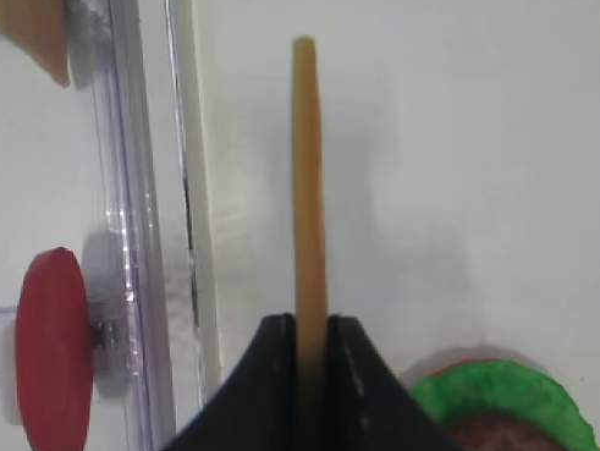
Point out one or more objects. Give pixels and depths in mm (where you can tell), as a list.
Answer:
- thin pale orange cheese slice (306, 181)
- white tray (464, 120): 293 mm

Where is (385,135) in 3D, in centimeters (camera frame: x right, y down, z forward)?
(4.1, -4.4, 28.8)

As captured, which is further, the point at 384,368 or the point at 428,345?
the point at 428,345

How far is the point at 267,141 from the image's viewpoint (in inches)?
11.00

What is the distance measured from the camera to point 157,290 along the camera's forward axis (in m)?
0.271

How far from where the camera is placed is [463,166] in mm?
294

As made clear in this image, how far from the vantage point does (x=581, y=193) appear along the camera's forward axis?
304 millimetres

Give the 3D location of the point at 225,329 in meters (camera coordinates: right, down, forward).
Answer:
(-0.035, 0.048, 0.281)

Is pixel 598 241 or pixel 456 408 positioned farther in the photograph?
pixel 598 241

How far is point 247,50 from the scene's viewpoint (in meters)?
0.276

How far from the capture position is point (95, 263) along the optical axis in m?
0.272

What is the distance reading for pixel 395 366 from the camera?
0.975 ft

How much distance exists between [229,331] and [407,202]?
4.15 inches

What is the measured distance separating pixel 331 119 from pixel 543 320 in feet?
0.488

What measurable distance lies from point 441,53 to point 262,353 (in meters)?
0.229

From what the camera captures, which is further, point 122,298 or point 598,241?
point 598,241

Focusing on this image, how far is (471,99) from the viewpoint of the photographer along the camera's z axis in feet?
0.959

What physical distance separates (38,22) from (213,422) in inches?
7.13
